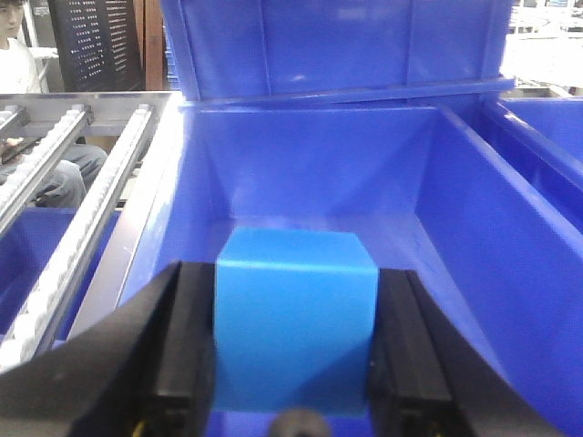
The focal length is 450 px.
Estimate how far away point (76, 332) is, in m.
0.313
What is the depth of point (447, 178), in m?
0.557
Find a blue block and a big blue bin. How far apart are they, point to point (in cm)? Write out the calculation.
Blue block: pixel (296, 298), depth ≈ 9.6 cm
Big blue bin: pixel (405, 177), depth ≈ 63.3 cm
Difference across the image ≈ 18.1 cm
Depth difference = 63.3 - 9.6 = 53.7 cm
Distance = √(difference across the image² + depth difference²) = √(18.1² + 53.7²) = 56.7 cm
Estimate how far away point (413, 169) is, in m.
0.627
